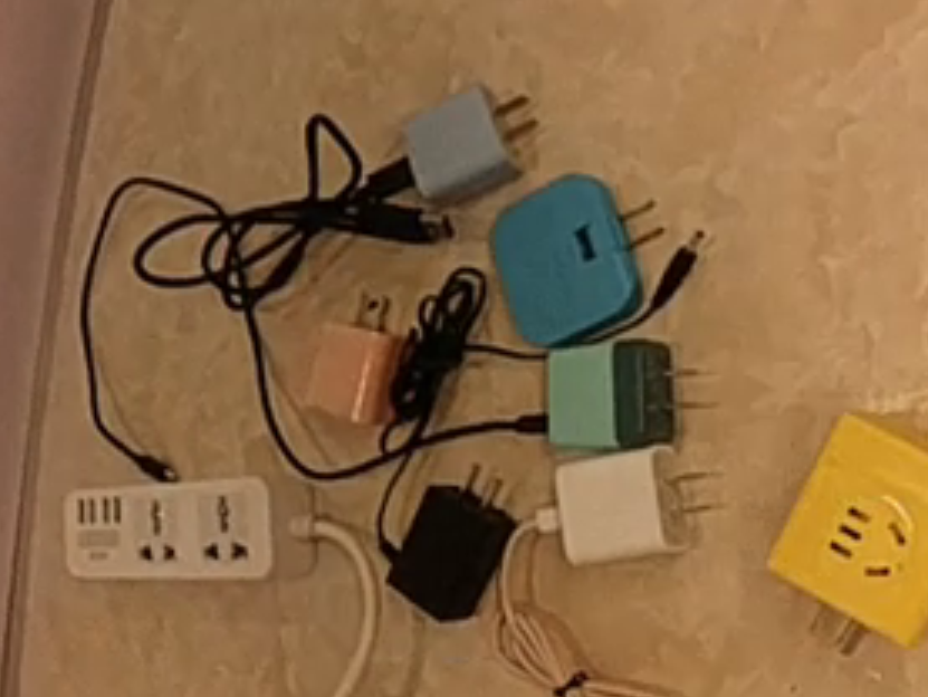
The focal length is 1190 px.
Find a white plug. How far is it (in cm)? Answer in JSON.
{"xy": [621, 511], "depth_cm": 43.5}
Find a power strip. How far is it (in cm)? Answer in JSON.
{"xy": [169, 527], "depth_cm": 56.2}
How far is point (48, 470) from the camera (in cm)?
67.0
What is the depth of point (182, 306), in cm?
63.2
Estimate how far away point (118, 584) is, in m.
0.616
